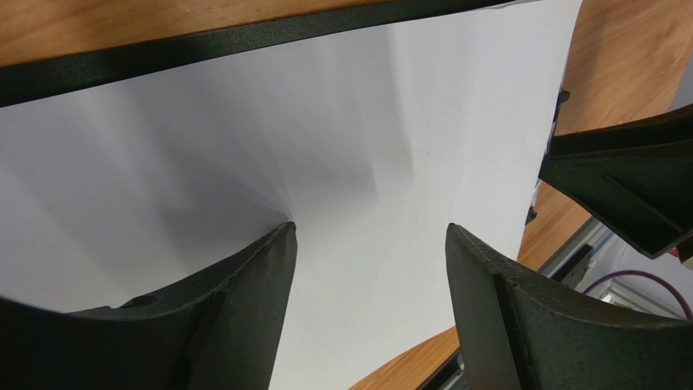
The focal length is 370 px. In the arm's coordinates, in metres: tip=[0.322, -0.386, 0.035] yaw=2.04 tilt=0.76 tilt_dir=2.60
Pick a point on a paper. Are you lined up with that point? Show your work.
Paper: pixel (364, 133)
Where the gripper would land if lowered vertically: (336, 209)
Gap right in the image ≈ 0.014 m
Gap up in the image ≈ 0.033 m
Image right, in the arm's axes = (cos(yaw), sin(yaw)) = (cos(2.04), sin(2.04)) = (-0.452, 0.892)
Image up, in the arm's axes = (-sin(yaw), cos(yaw)) = (-0.892, -0.452)
Move = gap right * image right + gap up * image up = 0.014 * (-0.452, 0.892) + 0.033 * (-0.892, -0.452) = (-0.036, -0.002) m
Target = tip + move = (0.322, -0.386) + (-0.036, -0.002) = (0.286, -0.388) m
Distance to move = sqrt((-0.036)^2 + (-0.002)^2) = 0.036 m
Lined up (within 0.02 m)? 0.036 >= 0.02, so no
